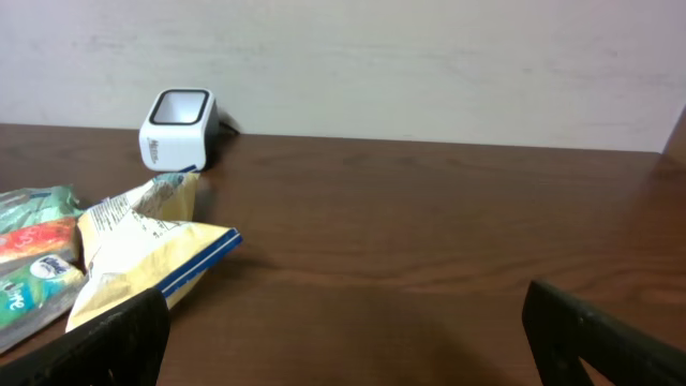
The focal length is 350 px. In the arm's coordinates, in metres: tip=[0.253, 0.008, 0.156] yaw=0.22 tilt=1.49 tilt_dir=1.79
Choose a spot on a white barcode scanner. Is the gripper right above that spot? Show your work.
White barcode scanner: pixel (179, 129)
Where the gripper would land: below the picture
Offset right in the picture ≈ -0.219 m
Offset up in the picture ≈ 0.382 m
Picture right, in the arm's axes = (cos(yaw), sin(yaw)) = (cos(0.22), sin(0.22)) = (0.976, 0.218)
Picture up, in the arm's axes = (-sin(yaw), cos(yaw)) = (-0.218, 0.976)
Move = offset right × picture right + offset up × picture up = -0.219 × (0.976, 0.218) + 0.382 × (-0.218, 0.976) = (-0.297, 0.325) m
New position = tip + move = (0.253, 0.008) + (-0.297, 0.325) = (-0.044, 0.333) m
Distance to move = √((-0.297)² + 0.325²) = 0.440 m
Lined up (within 0.02 m)? 0.440 ≥ 0.02, so no
